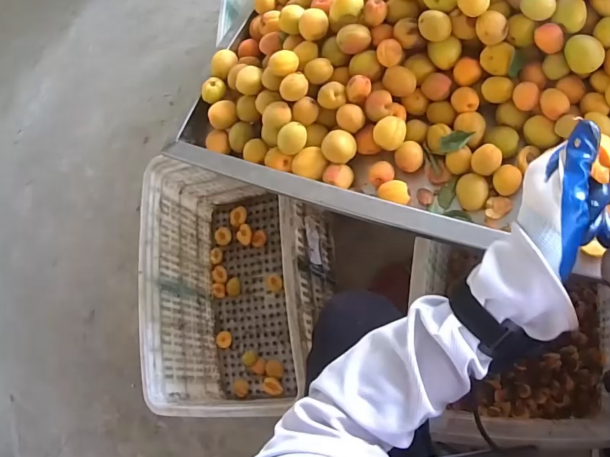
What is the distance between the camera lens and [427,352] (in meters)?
0.33

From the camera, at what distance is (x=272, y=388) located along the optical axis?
0.89 metres

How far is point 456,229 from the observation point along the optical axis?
461 mm

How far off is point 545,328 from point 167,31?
1.54m

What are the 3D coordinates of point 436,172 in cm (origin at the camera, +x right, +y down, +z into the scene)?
(16.6, -7.1, 53.4)

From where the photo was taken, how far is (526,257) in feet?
0.94

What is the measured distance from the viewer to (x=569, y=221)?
0.901 feet

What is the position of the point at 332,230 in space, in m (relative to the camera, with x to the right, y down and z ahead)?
(0.062, 0.005, 0.996)

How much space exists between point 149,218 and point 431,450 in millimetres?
694

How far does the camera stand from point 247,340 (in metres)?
0.99

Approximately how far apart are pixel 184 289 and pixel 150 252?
12.3 cm

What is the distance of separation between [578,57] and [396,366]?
40.2 cm

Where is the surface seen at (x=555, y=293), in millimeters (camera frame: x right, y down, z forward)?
(181, 52, 285)

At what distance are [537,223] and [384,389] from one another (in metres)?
0.18

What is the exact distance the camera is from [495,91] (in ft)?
1.59

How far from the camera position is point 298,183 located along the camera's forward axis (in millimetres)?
555

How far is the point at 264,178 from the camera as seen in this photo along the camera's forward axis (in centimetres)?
57.5
